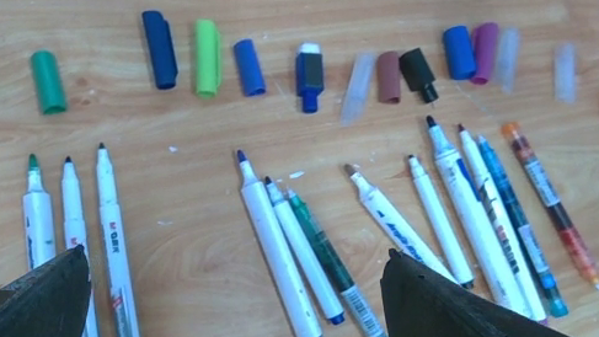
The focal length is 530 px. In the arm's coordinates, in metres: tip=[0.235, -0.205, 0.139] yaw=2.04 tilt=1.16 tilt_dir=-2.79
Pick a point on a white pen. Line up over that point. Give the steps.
White pen: pixel (122, 297)
Going straight down, the gripper lands at: (171, 295)
Error right in the picture ≈ -0.026 m
Error up in the picture ≈ -0.002 m
Picture right, in the arm's axes = (cos(yaw), sin(yaw)) = (cos(2.04), sin(2.04)) = (-0.452, 0.892)
Picture up, in the arm's axes = (-sin(yaw), cos(yaw)) = (-0.892, -0.452)
Move = error right × picture right + error up × picture up = -0.026 × (-0.452, 0.892) + (-0.002) × (-0.892, -0.452) = (0.014, -0.022) m
Target = tip + move = (0.235, -0.205) + (0.014, -0.022) = (0.249, -0.227) m
Distance to move = √(0.014² + (-0.022)²) = 0.026 m
Already lined up (within 0.02 m)? 0.026 ≥ 0.02, so no
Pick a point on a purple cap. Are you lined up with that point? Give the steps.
Purple cap: pixel (483, 36)
Going straight down, the gripper lands at: (171, 295)
Error right in the picture ≈ 0.193 m
Error up in the picture ≈ 0.171 m
Picture right, in the arm's axes = (cos(yaw), sin(yaw)) = (cos(2.04), sin(2.04)) = (-0.452, 0.892)
Picture up, in the arm's axes = (-sin(yaw), cos(yaw)) = (-0.892, -0.452)
Move = error right × picture right + error up × picture up = 0.193 × (-0.452, 0.892) + 0.171 × (-0.892, -0.452) = (-0.240, 0.095) m
Target = tip + move = (0.235, -0.205) + (-0.240, 0.095) = (-0.005, -0.110) m
Distance to move = √((-0.240)² + 0.095²) = 0.258 m
Lined up (within 0.02 m)? 0.258 ≥ 0.02, so no
